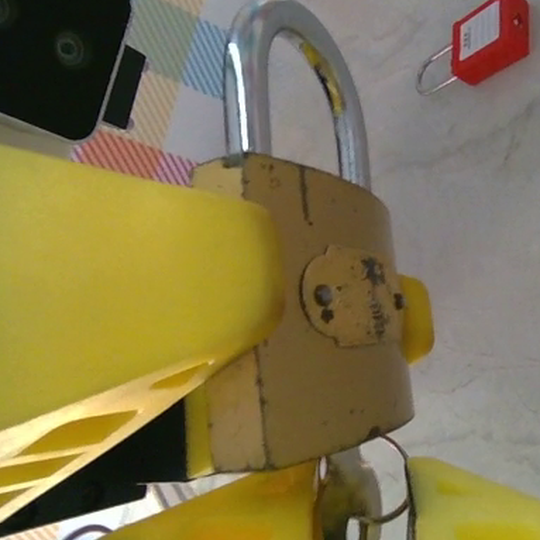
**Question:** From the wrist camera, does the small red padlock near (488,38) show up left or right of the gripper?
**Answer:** Right.

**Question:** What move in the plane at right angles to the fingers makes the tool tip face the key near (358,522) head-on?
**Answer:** 0.1 centimeters to the left / 0.4 centimeters down.

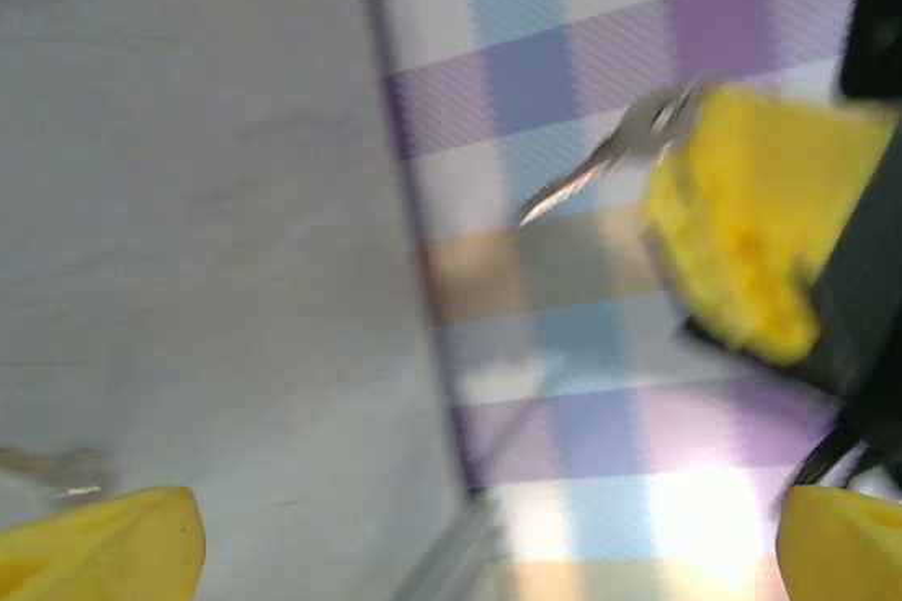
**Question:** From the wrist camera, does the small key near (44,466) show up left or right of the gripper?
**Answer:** Left.

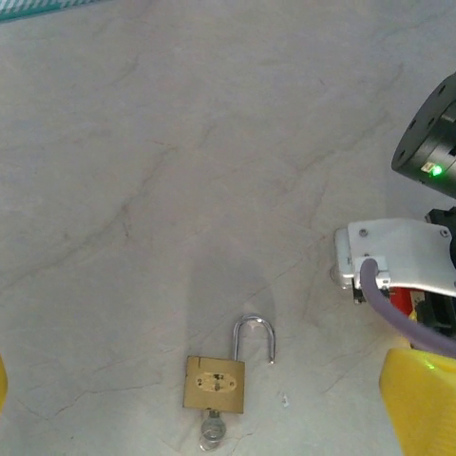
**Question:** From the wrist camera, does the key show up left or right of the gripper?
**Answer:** Right.

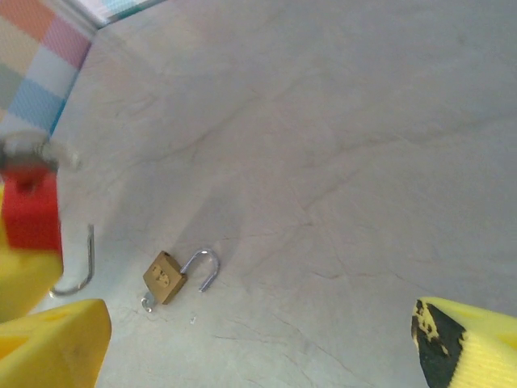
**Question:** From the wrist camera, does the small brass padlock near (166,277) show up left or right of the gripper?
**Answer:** Left.

